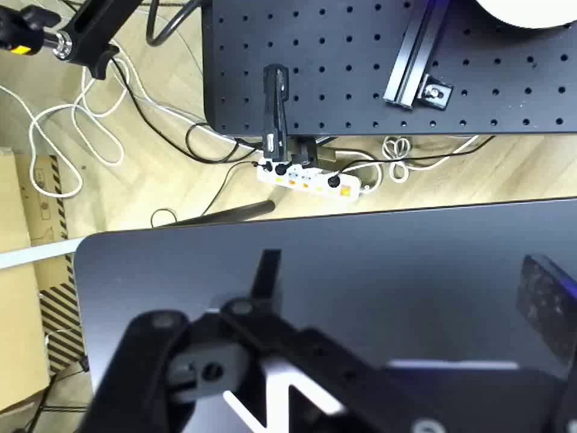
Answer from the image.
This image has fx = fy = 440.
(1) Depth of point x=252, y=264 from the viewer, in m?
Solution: 0.602 m
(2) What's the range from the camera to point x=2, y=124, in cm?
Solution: 171.6 cm
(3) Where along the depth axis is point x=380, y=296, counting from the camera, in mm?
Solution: 550 mm
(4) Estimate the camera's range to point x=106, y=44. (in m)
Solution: 0.657 m
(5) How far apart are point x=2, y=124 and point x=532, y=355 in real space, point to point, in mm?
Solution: 1879 mm
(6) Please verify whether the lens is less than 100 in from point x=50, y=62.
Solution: yes
